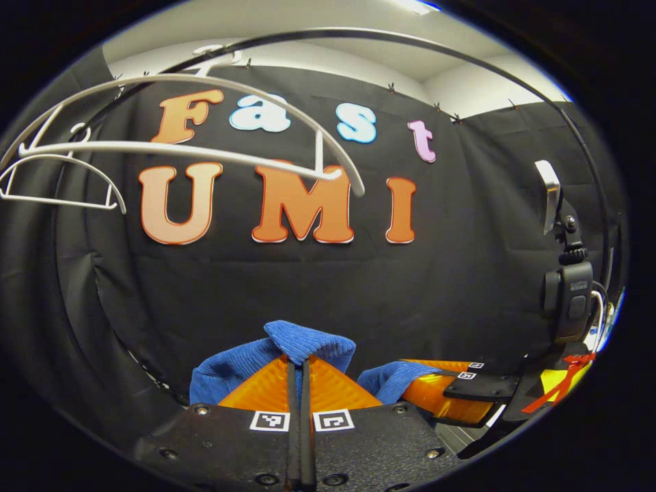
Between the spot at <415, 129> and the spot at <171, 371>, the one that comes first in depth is the spot at <171, 371>.
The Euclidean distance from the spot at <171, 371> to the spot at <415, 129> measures 1.780 m.
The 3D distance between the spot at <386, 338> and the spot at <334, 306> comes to 0.330 m.
